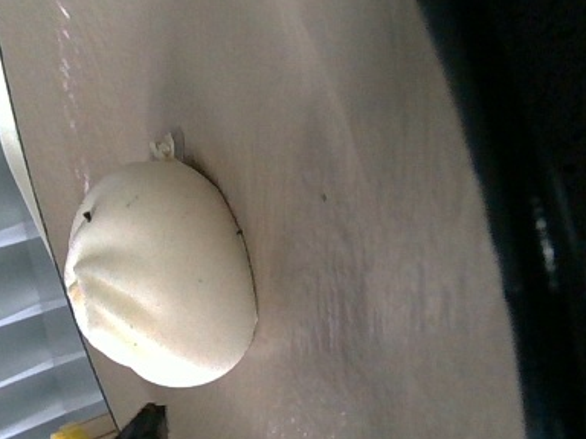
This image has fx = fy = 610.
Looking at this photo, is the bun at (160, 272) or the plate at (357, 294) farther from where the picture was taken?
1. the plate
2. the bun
2
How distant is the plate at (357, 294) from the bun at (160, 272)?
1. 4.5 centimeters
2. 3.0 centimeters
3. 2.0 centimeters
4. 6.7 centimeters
1
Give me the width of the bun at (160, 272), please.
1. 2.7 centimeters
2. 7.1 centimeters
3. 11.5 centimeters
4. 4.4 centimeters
4
